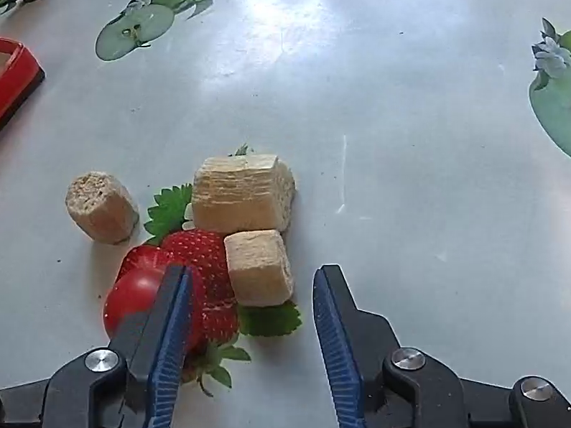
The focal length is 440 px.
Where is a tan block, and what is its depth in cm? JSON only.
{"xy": [257, 256], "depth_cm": 13.3}
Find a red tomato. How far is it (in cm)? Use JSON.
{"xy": [133, 295], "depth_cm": 13.2}
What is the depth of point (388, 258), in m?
0.14
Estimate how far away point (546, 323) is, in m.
0.11
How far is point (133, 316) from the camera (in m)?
0.10
